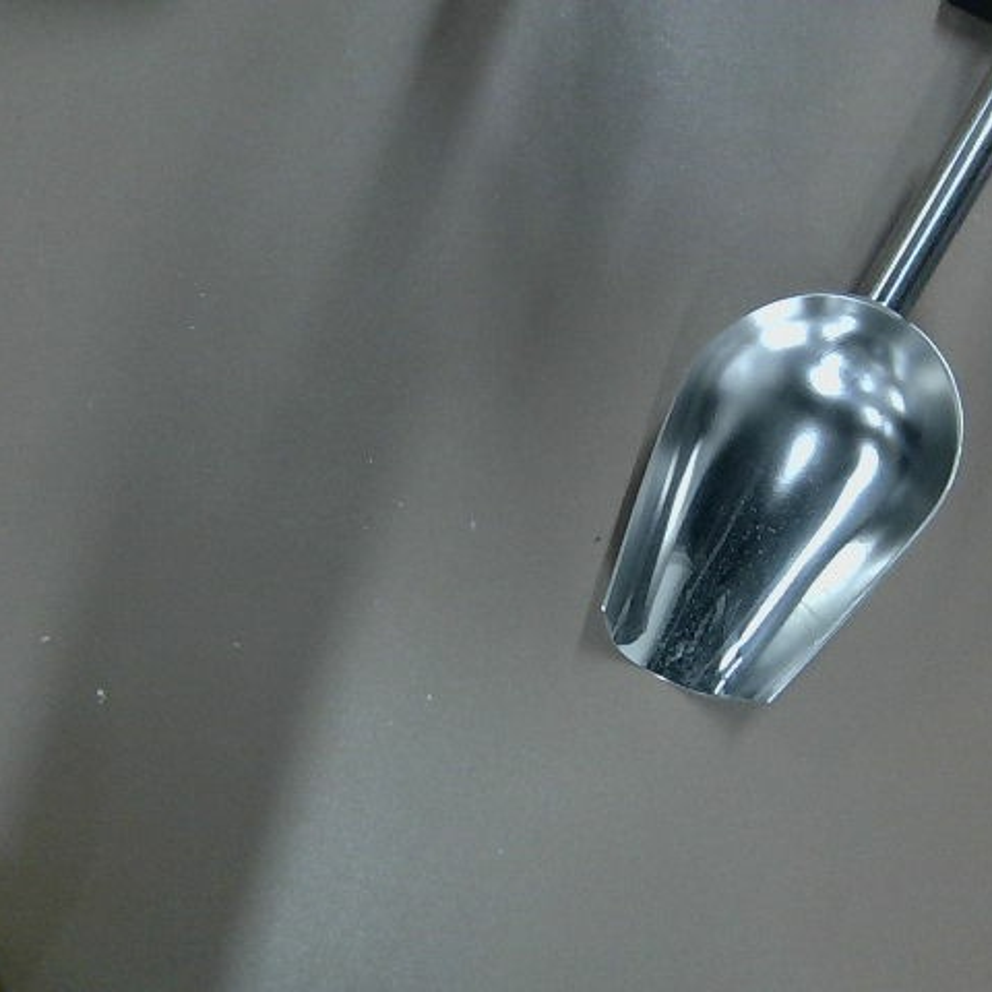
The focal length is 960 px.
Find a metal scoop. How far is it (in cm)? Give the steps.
Location: (804, 455)
Endpoints: (769, 305), (955, 462)
Size in the image = √((955 − 769)² + (462 − 305)²) = 243 px
Actual size ≈ 8.2 cm
Depth = focal length × actual size ÷ size in the image = 960 × 8.2 ÷ 243 = 32.4 cm
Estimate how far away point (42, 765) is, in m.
0.33
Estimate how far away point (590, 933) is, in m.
0.35
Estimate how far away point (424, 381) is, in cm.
34.5
